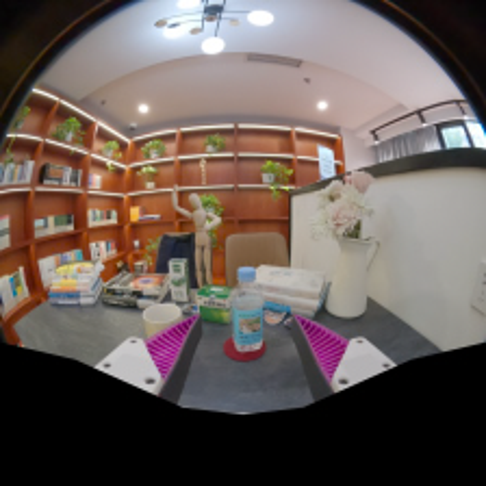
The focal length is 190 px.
If this image were mirrored left-to-right, would the bottle located at <246, 300> then be to the left or right of the white vase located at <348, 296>? right
If the gripper drifted off the bottle located at <246, 300> and ended up over the white vase, which way did it drift, right or left? right
